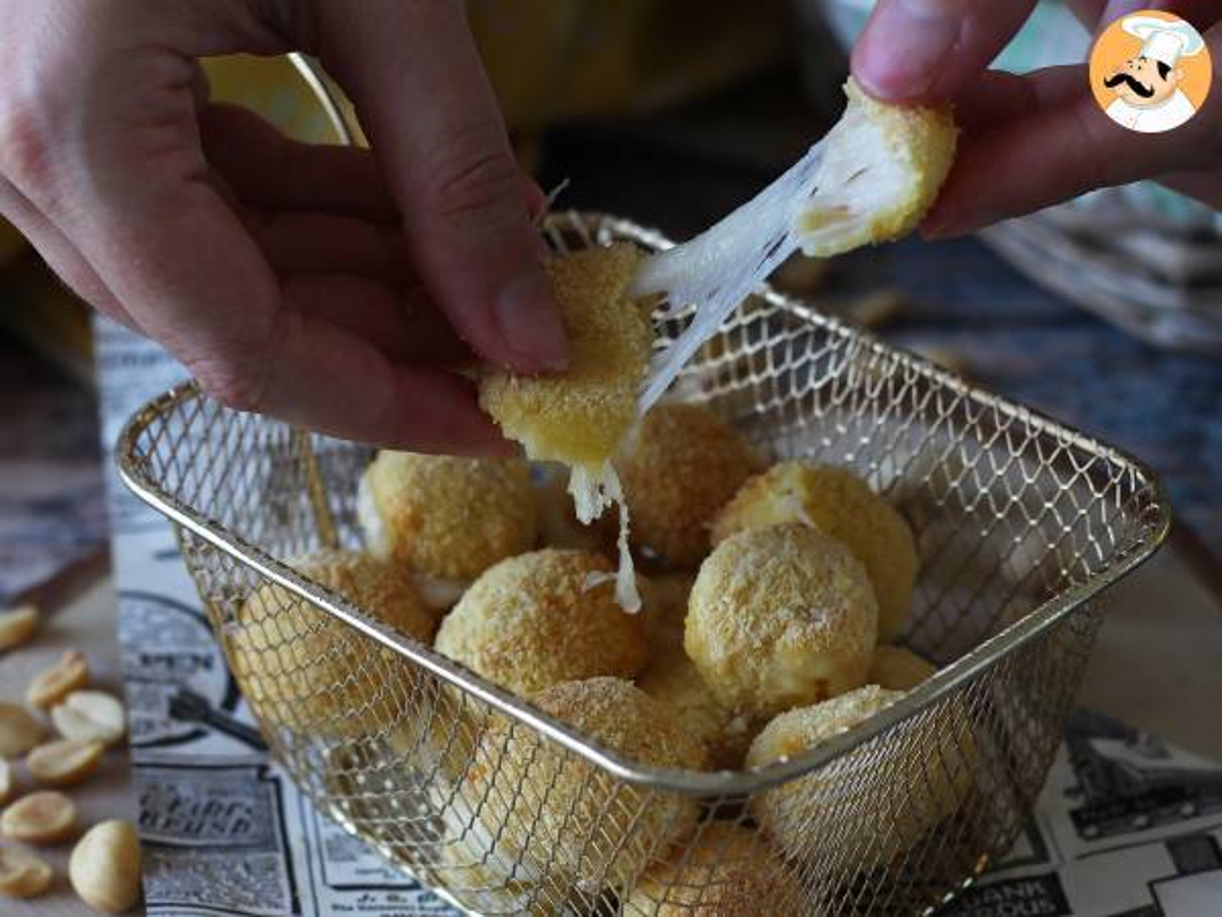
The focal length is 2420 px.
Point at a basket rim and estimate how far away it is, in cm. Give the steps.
Pixel: (595, 750)
Edge pixels: (123, 481), (1141, 563)
Size in pixels = √((1141 - 123)² + (563 - 481)²) = 1021 px
True size ≈ 16.0 cm
Distance = focal length · true size / size in pixels = 2420 · 16.0 / 1021 = 37.9 cm
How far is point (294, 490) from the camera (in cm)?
49.6
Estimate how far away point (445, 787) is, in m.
0.414
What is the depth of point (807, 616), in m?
0.410
